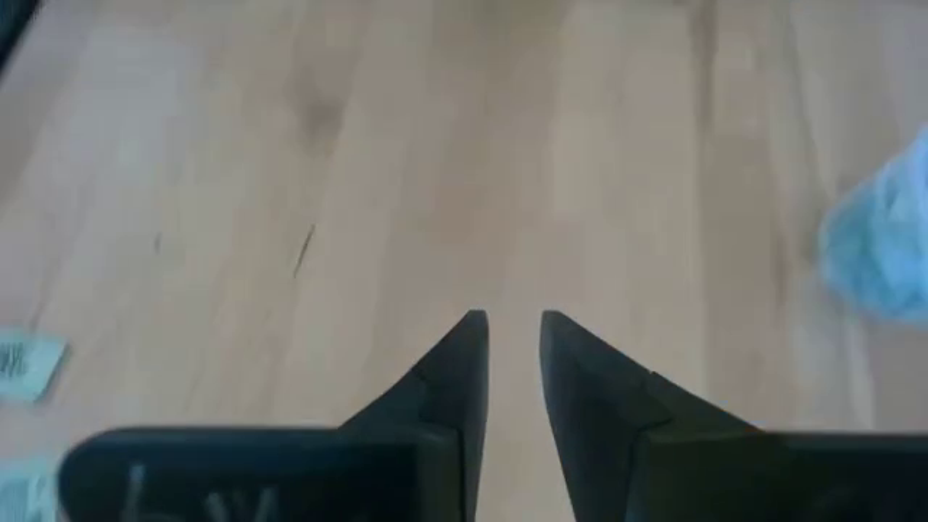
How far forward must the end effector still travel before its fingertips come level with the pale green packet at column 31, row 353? Approx. 127 millimetres.
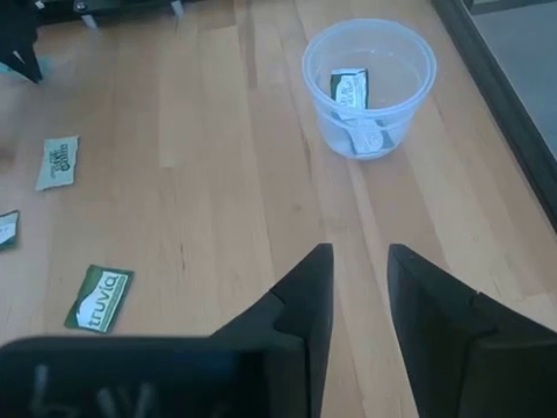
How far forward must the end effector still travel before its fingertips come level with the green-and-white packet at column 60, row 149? Approx. 275 millimetres.
